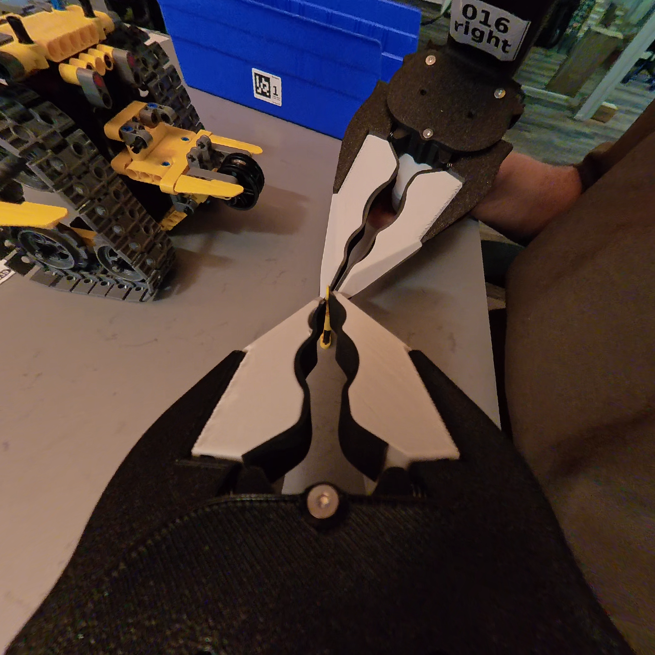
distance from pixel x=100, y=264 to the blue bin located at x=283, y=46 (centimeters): 31
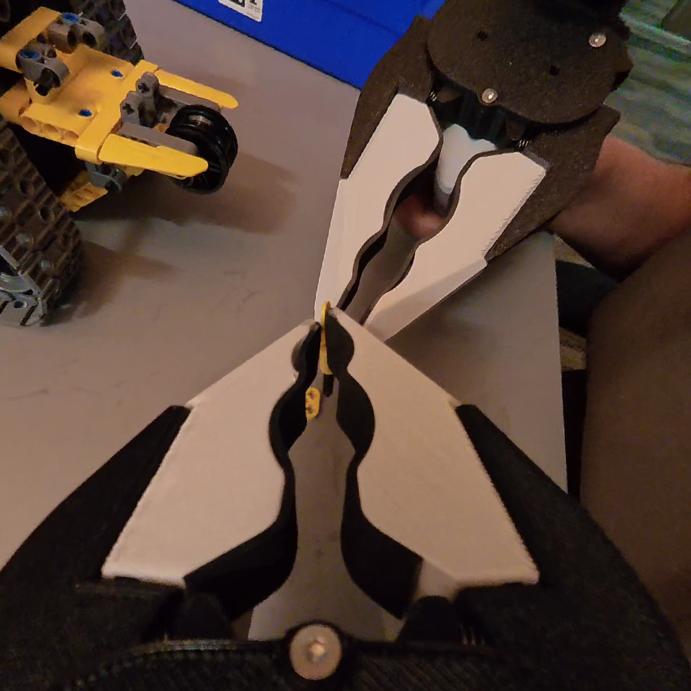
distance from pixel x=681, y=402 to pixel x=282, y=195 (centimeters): 24
